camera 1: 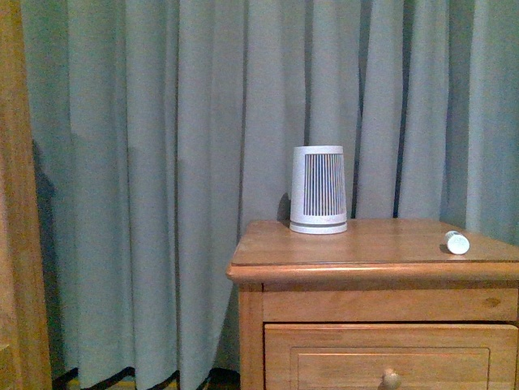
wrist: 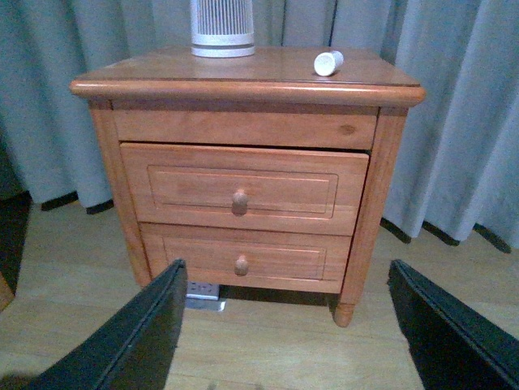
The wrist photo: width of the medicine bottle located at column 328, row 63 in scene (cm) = 3.0
